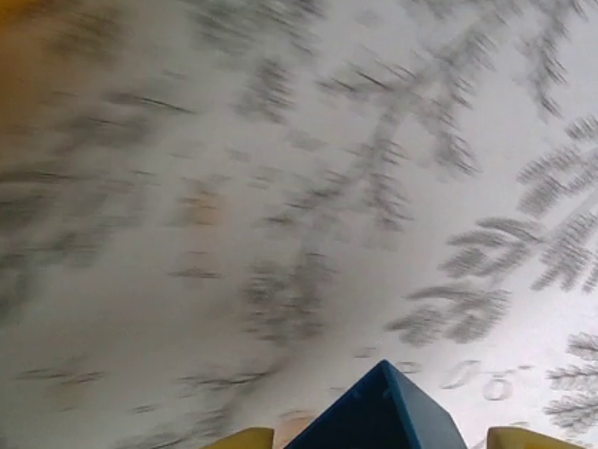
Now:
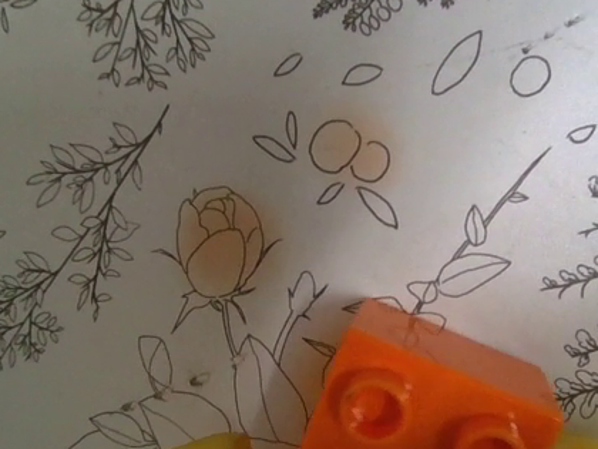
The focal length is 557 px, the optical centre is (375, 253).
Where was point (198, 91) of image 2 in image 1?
[307, 354]
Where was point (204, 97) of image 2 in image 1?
[310, 358]
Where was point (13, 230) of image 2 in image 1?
[159, 408]
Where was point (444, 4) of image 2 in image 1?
[460, 342]
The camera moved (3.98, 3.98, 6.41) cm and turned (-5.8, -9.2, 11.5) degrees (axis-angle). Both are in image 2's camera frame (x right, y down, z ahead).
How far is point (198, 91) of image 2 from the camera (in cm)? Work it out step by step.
Match in image 1: (307, 354)
Lens distortion: small
Without the rotation = (307, 354) rotated by (5.8, 9.2, -11.5) degrees = (412, 299)
Parallax in x = 412 − 198 = 214 px
Pixels from centre = 412 − 375 = 37 px
Depth = (focal length × move right − pixels from centre × move ahead) / parallax = (557 × 3.98 − 37 × 6.41) / 214 = (2216.86 − 237.17) / 214 = 1979.69 / 214 = 9.3 cm
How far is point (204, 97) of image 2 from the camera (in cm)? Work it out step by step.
Match in image 1: (310, 358)
Lens distortion: small
Without the rotation = (310, 358) rotated by (5.8, 9.2, -11.5) degrees = (416, 302)
Parallax in x = 416 − 204 = 212 px
Pixels from centre = 416 − 375 = 41 px
Depth = (focal length × move right − pixels from centre × move ahead) / parallax = (557 × 3.98 − 41 × 6.41) / 212 = (2216.86 − 262.81) / 212 = 1954.05 / 212 = 9.2 cm
